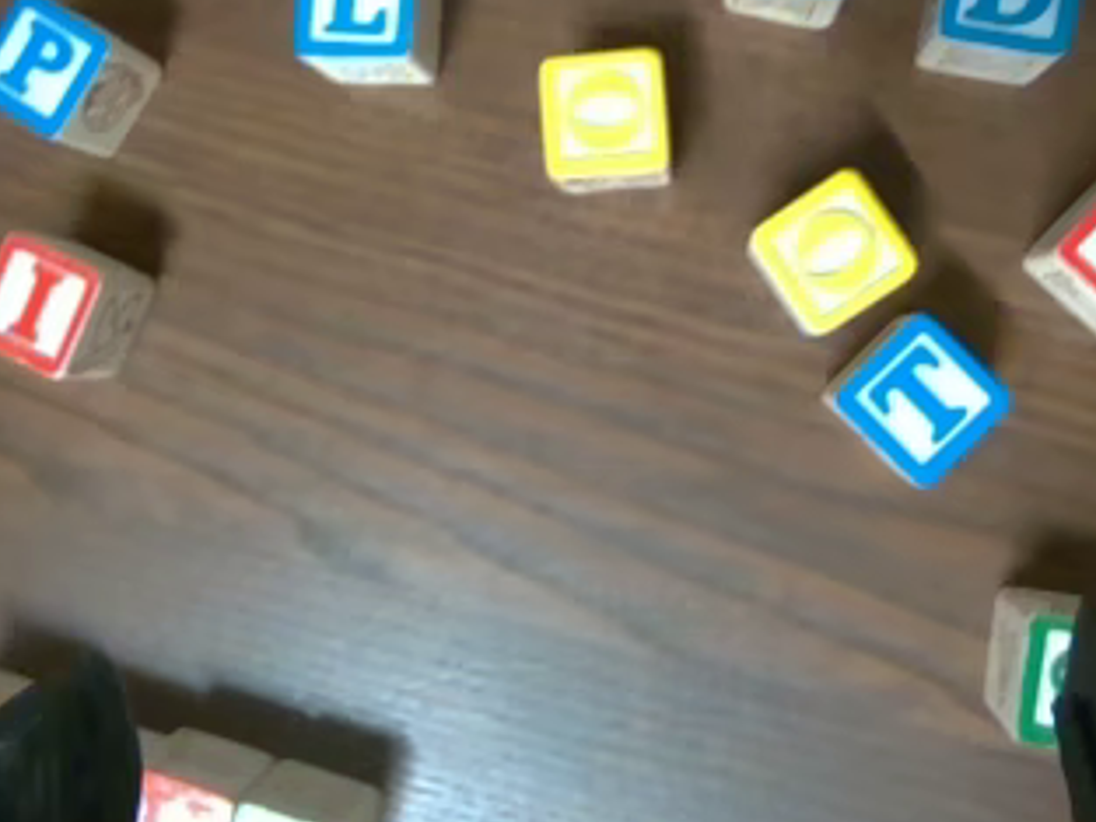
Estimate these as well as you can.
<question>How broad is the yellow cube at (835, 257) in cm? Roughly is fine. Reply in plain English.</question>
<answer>The true width of the yellow cube at (835, 257) is 3 cm.</answer>
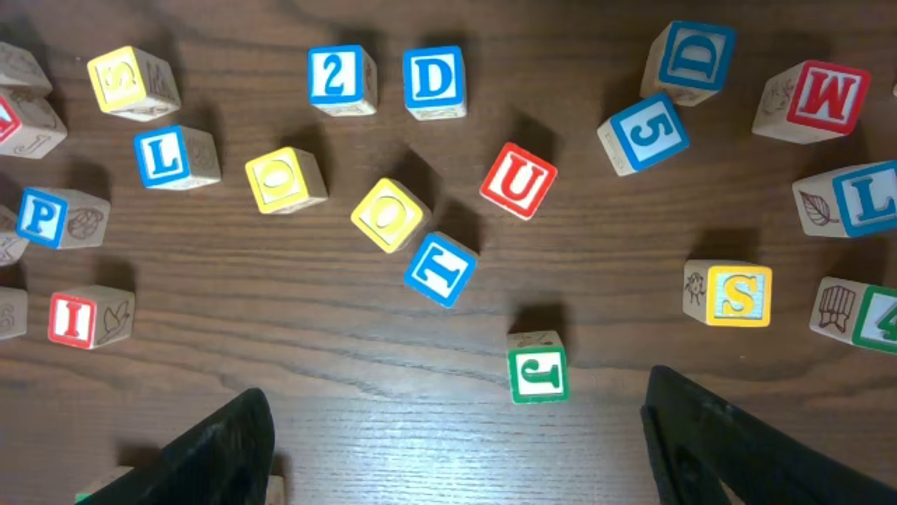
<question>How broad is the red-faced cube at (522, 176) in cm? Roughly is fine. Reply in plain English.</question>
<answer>The true width of the red-faced cube at (522, 176) is 3 cm.</answer>
